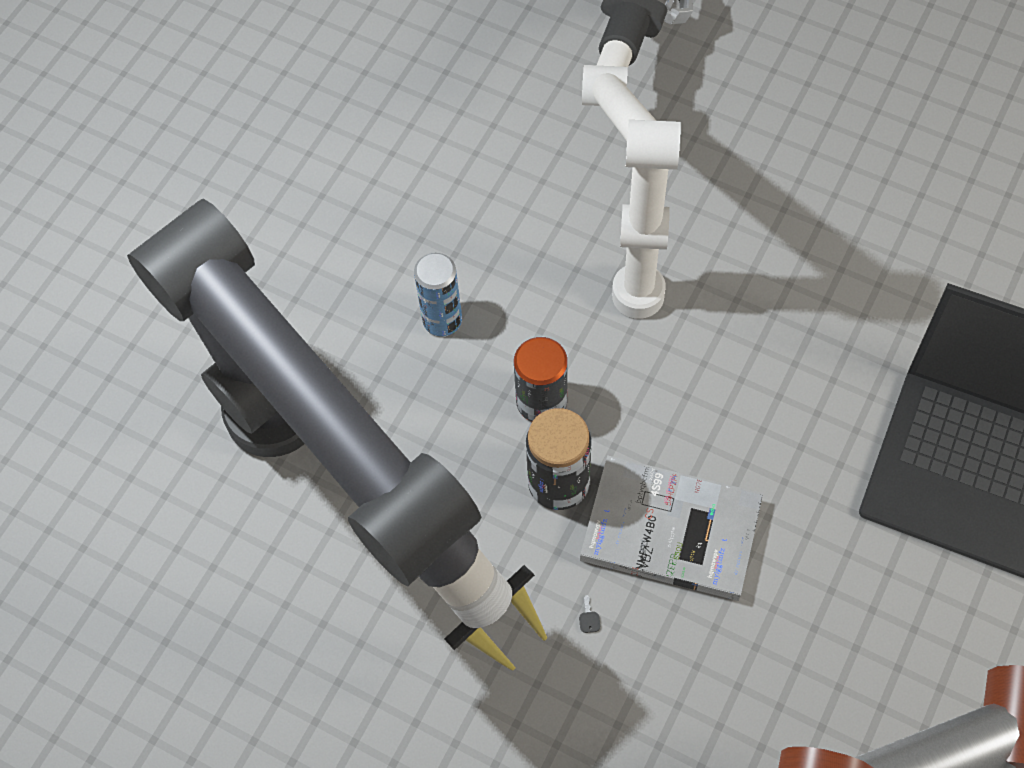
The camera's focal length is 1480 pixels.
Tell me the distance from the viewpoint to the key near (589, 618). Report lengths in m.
1.79 m.

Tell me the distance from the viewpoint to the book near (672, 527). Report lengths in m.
1.81 m.

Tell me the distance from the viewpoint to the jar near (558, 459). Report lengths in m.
1.72 m.

